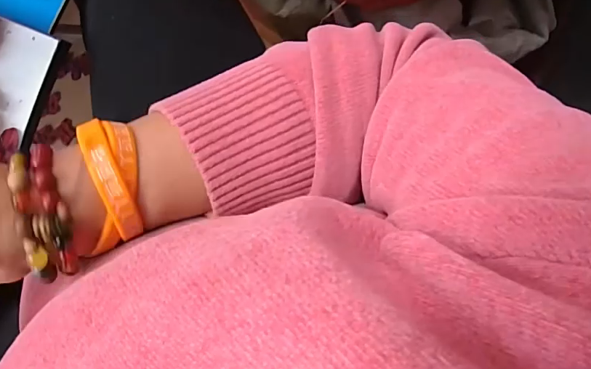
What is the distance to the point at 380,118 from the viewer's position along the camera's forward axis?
0.669ft

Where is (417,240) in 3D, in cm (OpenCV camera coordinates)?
(3.6, 1.6, 12.8)

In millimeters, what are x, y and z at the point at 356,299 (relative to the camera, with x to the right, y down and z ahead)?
(14, 26, 100)

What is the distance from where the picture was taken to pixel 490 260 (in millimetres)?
121

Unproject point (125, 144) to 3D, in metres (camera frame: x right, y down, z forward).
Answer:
(-0.074, -0.019, 0.184)

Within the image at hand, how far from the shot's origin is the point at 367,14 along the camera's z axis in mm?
669

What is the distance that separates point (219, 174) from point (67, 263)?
8.0 cm

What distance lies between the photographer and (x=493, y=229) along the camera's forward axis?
11.9 centimetres

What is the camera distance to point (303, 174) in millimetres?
221

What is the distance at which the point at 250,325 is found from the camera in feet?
0.344

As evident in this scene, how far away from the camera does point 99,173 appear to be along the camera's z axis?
17.4cm

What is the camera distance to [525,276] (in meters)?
0.110

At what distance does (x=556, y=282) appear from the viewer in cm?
10.2

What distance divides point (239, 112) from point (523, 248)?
136 millimetres
